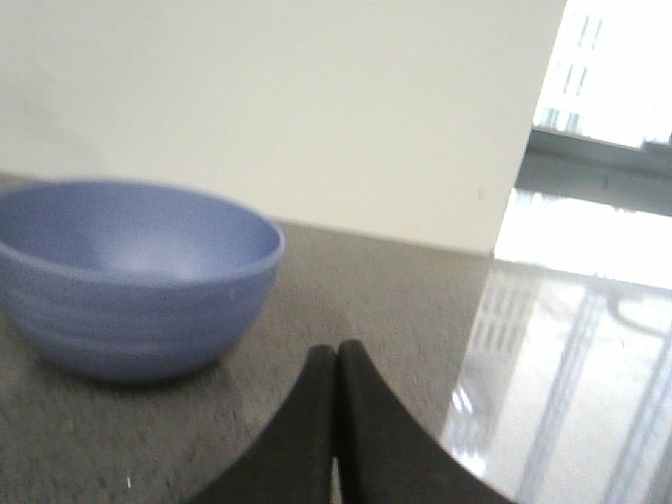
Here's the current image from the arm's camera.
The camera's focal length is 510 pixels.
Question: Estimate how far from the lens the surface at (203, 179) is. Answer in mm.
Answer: 565 mm

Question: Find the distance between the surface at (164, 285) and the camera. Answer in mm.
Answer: 220 mm

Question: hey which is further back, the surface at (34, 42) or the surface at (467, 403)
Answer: the surface at (34, 42)

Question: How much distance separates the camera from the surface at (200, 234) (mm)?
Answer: 372 mm

